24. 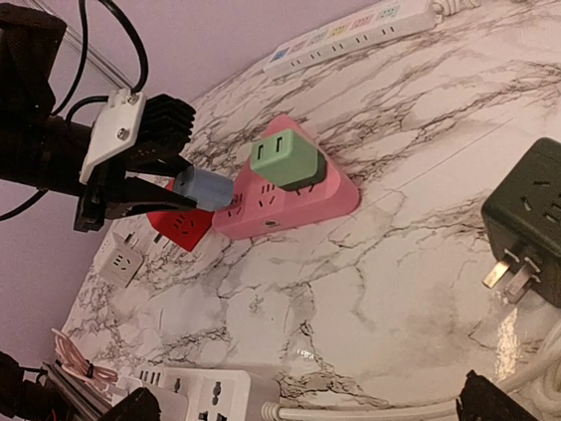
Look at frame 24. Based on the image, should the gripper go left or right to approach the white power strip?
Right.
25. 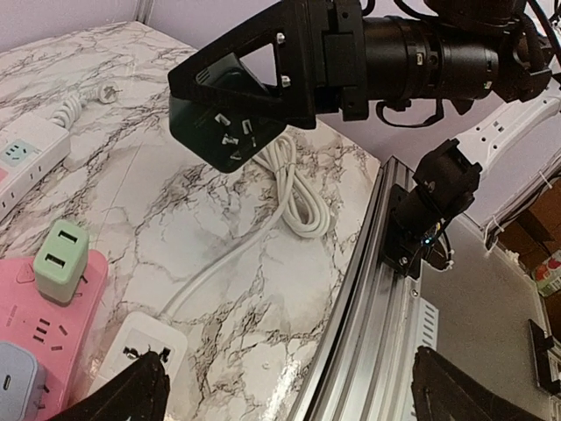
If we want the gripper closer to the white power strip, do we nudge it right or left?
Left.
